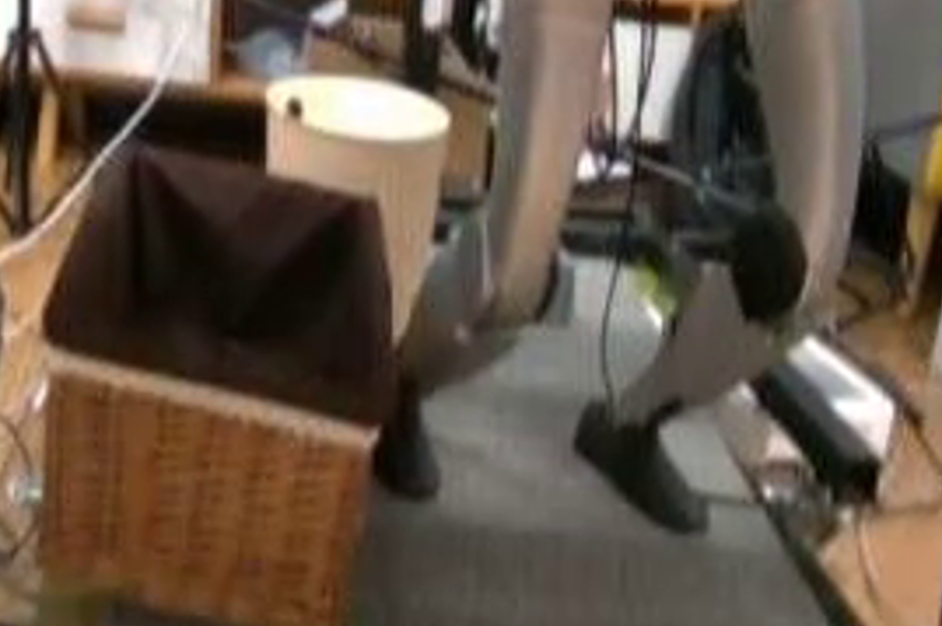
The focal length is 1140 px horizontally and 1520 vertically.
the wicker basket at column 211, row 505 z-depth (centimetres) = 105
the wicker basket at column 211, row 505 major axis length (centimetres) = 29
